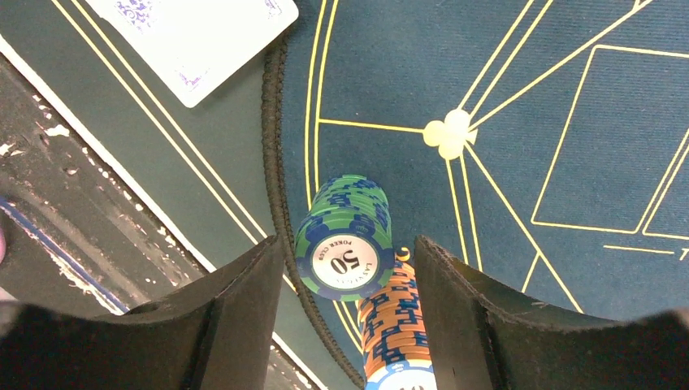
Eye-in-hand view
The camera sees the spot at (643, 244) at a depth of 195 millimeters.
In this image, the depth of the spot at (387, 343) is roughly 152 millimeters.
Comparing the spot at (515, 324) and the spot at (88, 171), the more distant object is the spot at (88, 171).
The spot at (607, 151) sits 172 millimeters from the camera.
The spot at (136, 135) sits 177 millimeters from the camera.
The spot at (88, 171) and the spot at (643, 244) sit about 305 millimeters from each other.
The direct distance between the spot at (576, 173) and the spot at (136, 135) works out to 224 millimeters.
